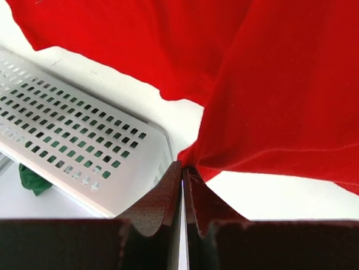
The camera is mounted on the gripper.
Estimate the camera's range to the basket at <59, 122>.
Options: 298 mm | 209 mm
298 mm
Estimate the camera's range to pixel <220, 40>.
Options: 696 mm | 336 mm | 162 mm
162 mm
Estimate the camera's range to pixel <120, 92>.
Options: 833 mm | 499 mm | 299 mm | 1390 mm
299 mm
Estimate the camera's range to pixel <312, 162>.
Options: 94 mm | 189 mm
189 mm
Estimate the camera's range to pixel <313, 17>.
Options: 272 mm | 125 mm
125 mm
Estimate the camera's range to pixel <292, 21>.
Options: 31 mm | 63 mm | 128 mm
128 mm
